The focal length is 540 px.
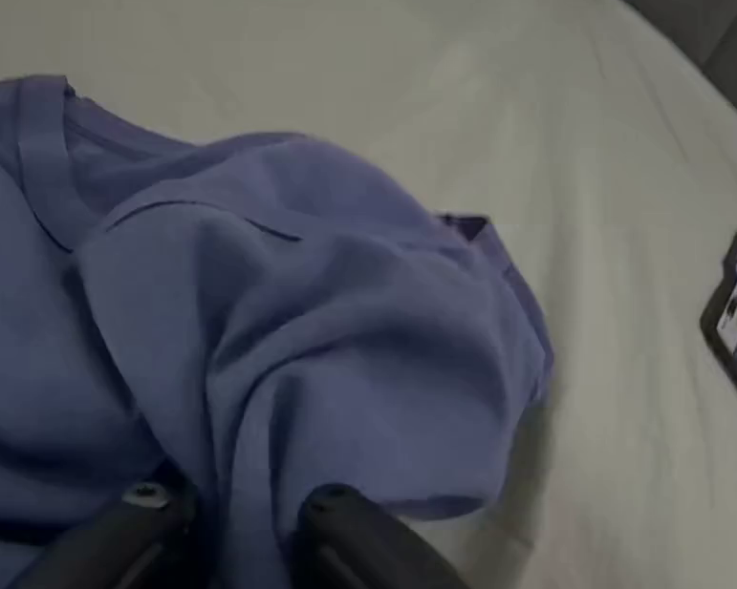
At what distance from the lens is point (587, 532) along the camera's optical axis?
175 millimetres

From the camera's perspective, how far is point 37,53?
187 mm

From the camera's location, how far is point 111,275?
113 millimetres

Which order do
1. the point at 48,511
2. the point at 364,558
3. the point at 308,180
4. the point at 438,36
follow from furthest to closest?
the point at 438,36 > the point at 308,180 > the point at 48,511 > the point at 364,558

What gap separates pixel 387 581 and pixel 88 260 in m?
0.094

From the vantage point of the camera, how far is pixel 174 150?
0.165 meters

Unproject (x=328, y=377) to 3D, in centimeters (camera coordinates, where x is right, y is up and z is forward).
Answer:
(-0.8, -1.6, 10.6)

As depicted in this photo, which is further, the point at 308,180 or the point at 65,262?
the point at 308,180

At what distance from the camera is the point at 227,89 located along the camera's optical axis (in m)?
0.217

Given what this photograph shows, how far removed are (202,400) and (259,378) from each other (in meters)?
0.013

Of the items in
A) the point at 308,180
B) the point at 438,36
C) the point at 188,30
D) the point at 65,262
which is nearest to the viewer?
the point at 65,262

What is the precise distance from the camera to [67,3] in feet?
0.695

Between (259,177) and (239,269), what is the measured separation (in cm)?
3.8

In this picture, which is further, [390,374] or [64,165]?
[64,165]

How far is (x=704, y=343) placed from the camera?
26.8cm

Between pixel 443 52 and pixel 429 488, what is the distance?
0.888 feet

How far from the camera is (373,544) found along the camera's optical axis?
0.077m

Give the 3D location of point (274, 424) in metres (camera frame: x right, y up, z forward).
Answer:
(-0.017, -0.025, 0.100)

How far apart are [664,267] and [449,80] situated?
6.32 inches

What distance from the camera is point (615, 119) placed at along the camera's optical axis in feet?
1.153

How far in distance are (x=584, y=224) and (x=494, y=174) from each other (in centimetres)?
5.5

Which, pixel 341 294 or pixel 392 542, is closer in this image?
pixel 392 542

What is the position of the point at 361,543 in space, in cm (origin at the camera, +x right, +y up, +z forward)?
(0.0, -3.7, 7.7)
